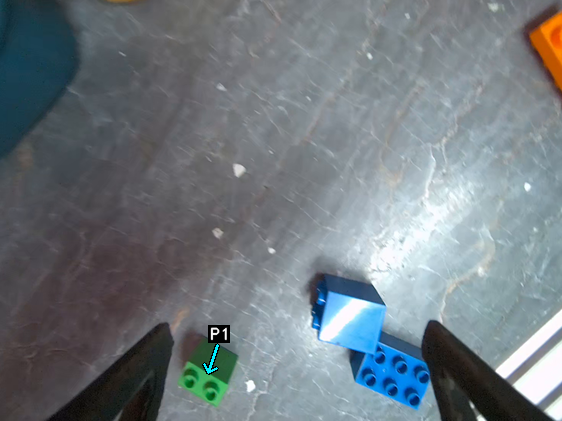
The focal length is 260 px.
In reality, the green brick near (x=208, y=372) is 32 millimeters wide.
